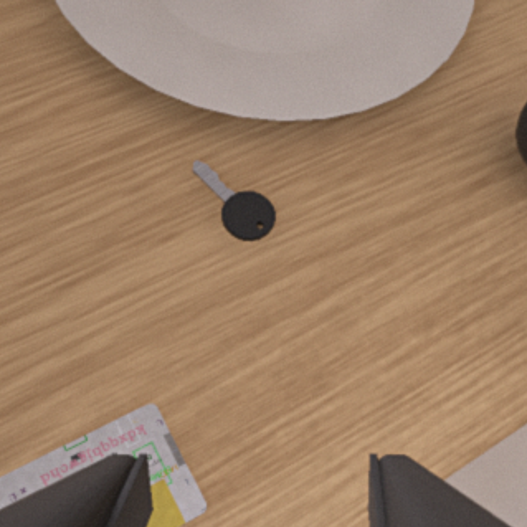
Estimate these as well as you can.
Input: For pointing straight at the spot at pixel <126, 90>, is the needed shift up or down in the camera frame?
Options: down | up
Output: up
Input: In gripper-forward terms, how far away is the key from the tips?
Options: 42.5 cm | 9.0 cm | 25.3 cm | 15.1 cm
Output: 25.3 cm
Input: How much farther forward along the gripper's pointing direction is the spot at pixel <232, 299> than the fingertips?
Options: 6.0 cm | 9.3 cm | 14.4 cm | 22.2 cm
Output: 22.2 cm
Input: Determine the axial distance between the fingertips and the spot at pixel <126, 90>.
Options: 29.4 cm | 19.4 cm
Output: 29.4 cm
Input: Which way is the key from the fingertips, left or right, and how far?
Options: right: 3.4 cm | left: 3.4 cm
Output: left: 3.4 cm
